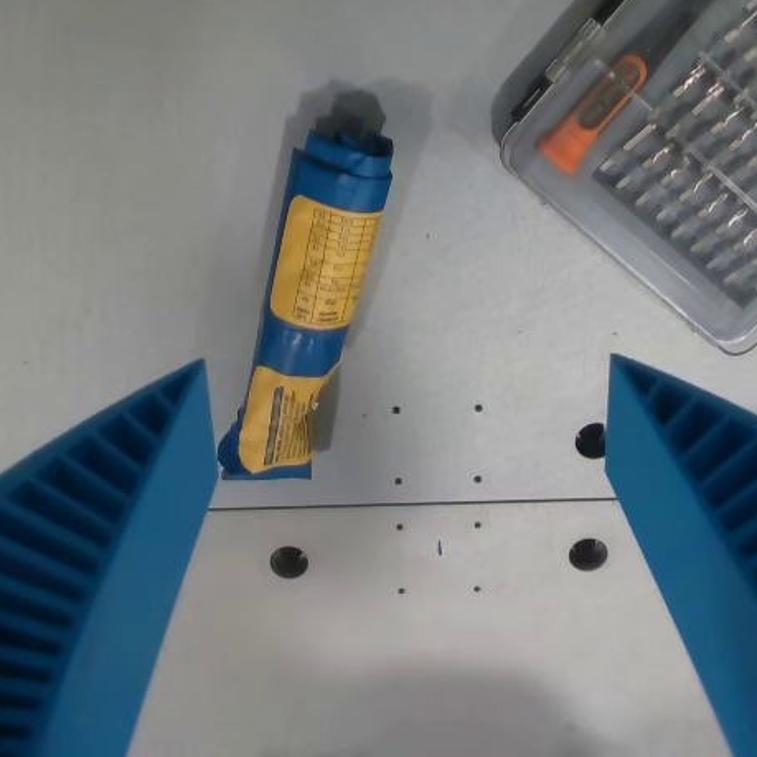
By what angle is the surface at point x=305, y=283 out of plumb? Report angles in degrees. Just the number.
77

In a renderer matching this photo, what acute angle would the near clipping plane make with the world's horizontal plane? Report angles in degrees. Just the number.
27

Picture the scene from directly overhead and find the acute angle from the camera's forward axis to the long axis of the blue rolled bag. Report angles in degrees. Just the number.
13

